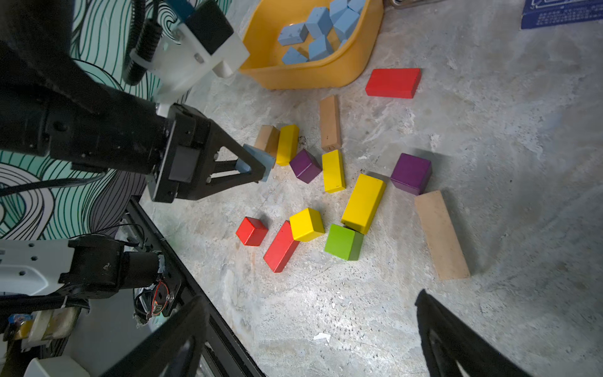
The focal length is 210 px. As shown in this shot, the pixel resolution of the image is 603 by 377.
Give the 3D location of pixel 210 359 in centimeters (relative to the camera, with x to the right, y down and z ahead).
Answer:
(-13.9, 23.4, 30.6)

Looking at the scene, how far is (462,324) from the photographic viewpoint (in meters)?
0.074

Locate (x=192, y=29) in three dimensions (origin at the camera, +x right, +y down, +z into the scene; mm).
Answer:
(-85, -109, 157)

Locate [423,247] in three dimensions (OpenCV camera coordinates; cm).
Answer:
(11.9, 5.8, 21.5)

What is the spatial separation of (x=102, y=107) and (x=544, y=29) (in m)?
0.394

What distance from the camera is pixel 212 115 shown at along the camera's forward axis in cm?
48.5

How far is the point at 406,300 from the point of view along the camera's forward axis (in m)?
0.210

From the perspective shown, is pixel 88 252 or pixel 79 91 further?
pixel 88 252

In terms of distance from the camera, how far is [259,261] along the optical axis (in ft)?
1.028

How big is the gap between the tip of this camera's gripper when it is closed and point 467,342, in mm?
58

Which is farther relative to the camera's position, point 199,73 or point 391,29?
point 391,29

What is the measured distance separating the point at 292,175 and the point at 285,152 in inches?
1.39

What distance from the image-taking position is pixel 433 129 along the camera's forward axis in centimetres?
24.1

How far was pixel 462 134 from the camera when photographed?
0.225 meters

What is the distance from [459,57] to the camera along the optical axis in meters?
0.248

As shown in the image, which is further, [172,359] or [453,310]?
[453,310]

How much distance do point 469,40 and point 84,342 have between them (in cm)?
92.9

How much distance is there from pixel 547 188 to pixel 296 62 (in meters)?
0.351

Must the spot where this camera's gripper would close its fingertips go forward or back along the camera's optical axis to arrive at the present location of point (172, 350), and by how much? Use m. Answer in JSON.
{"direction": "back", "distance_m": 0.018}

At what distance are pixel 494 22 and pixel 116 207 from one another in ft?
2.871

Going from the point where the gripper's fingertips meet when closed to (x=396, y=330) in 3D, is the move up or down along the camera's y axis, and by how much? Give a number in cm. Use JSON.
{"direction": "down", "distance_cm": 8.2}

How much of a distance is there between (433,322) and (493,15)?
32.4 cm

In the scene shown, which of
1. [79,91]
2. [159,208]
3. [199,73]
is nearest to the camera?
[79,91]

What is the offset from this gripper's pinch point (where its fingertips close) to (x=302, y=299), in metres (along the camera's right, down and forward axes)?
(-0.005, 0.081, 0.169)

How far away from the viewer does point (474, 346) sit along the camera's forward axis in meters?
0.065

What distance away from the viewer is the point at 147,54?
15.6cm

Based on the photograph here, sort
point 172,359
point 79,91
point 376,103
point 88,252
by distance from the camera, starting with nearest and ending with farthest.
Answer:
point 172,359 < point 79,91 < point 376,103 < point 88,252
